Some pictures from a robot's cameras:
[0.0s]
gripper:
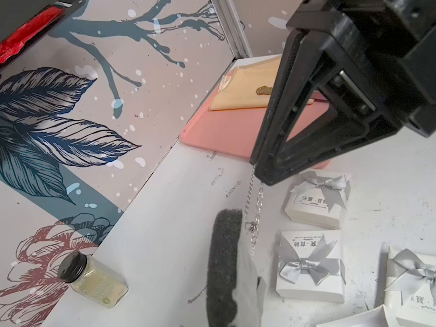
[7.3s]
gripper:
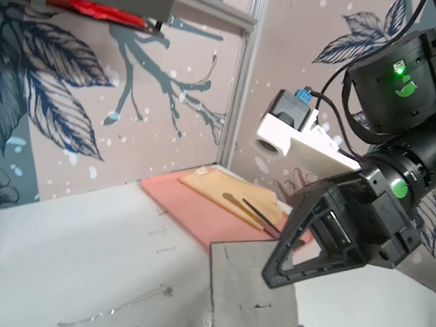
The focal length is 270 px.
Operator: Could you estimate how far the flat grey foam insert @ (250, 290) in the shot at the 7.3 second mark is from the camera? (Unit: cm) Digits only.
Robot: 20.4
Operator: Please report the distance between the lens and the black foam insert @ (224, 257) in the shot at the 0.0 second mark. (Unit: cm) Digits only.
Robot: 10.4
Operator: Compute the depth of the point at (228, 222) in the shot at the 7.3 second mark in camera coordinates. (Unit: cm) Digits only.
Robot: 61.6
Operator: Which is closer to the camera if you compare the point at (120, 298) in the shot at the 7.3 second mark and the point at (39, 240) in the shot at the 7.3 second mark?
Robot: point at (120, 298) in the shot at the 7.3 second mark
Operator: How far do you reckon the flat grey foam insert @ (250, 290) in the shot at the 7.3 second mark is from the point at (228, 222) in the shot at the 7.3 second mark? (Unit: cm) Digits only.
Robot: 41.4
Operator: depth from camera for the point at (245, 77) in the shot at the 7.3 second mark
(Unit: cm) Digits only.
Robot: 88.7
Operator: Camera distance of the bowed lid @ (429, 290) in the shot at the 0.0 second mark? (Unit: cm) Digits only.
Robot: 25.5
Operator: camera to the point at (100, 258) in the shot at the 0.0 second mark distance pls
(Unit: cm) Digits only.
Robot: 54.8
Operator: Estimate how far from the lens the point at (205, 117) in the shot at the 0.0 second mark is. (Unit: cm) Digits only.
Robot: 69.8
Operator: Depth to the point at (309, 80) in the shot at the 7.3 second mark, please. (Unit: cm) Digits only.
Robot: 75.8
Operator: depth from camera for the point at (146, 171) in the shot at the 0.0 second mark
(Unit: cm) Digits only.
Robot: 68.8
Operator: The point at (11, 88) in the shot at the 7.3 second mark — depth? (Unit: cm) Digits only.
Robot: 49.1
